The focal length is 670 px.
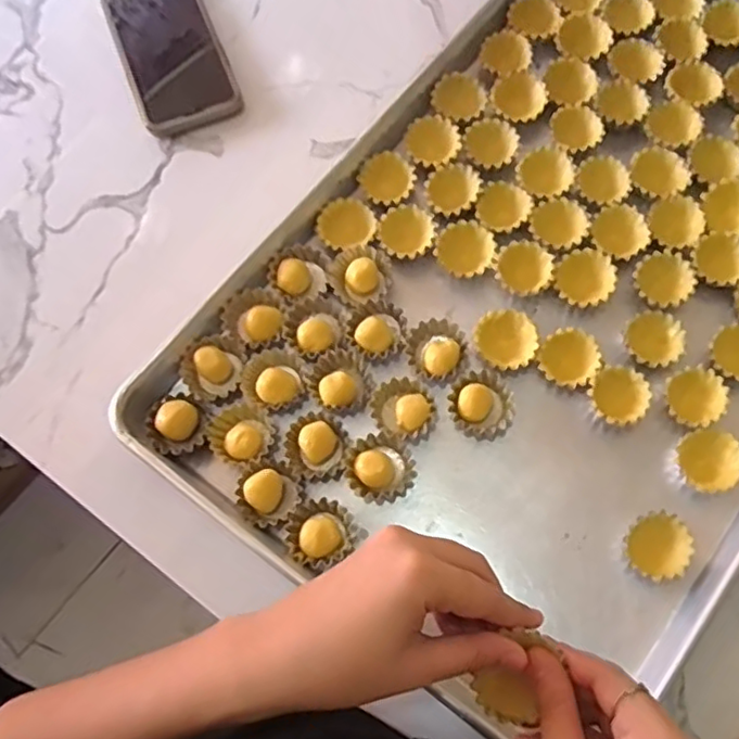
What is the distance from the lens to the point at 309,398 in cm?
48.7

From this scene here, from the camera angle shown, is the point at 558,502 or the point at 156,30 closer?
the point at 558,502

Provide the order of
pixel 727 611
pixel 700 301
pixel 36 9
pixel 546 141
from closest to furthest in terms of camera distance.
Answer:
1. pixel 727 611
2. pixel 700 301
3. pixel 546 141
4. pixel 36 9

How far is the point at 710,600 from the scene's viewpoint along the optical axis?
0.378 metres

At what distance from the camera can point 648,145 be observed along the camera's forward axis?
1.692 ft

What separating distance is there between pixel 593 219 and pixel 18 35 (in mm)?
518

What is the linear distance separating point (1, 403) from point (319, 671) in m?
0.377

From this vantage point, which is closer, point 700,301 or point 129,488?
point 700,301

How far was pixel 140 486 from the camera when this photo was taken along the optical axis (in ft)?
1.788

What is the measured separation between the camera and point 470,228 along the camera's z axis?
0.512 metres

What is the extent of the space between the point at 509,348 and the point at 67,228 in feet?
1.198

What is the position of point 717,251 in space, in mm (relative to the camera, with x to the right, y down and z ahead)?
(260, -88, 474)

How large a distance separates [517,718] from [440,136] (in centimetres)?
42.9

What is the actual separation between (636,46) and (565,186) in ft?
0.490

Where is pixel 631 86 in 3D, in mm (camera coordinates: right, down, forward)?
(215, -229, 540)

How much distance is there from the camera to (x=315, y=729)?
0.314m

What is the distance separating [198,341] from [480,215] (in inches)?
9.00

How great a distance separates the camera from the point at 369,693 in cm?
26.2

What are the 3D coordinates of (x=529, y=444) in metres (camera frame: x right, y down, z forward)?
(0.115, 0.054, 0.463)

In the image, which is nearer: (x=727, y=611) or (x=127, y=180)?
(x=727, y=611)

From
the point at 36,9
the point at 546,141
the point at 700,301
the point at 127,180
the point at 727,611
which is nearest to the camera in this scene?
the point at 727,611

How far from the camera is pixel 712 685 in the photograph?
0.389 meters

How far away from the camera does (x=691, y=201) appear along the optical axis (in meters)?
0.492
